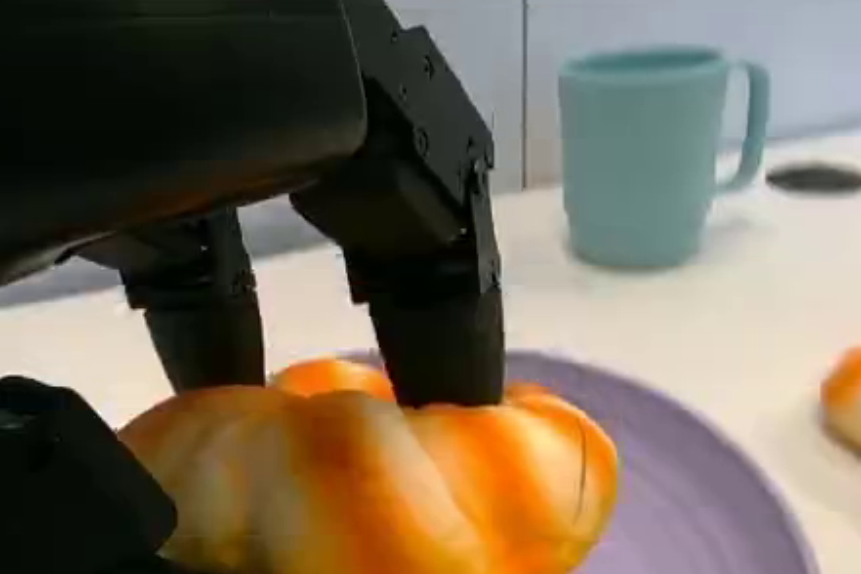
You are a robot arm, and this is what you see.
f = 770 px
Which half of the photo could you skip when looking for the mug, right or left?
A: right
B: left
B
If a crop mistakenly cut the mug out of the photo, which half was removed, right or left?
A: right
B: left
A
